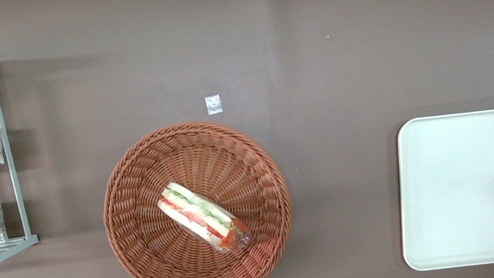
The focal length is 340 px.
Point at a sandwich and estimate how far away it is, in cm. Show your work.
Pixel: (203, 216)
Edge pixels: (194, 233), (214, 203)
Span in pixels = sqrt((214 - 194)^2 + (233 - 203)^2) = 36 px
Actual span: about 5.2 cm
Depth = focal length * actual span / span in pixels = 340 * 5.2 / 36 = 49.1 cm
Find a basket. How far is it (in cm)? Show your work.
Pixel: (137, 241)
Edge pixels: (104, 213), (291, 213)
Span in pixels = 291 - 104 = 187 px
Actual span: about 29.6 cm
Depth = focal length * actual span / span in pixels = 340 * 29.6 / 187 = 53.8 cm
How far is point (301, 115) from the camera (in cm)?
56.2
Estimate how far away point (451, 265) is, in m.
0.583
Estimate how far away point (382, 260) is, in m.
0.589
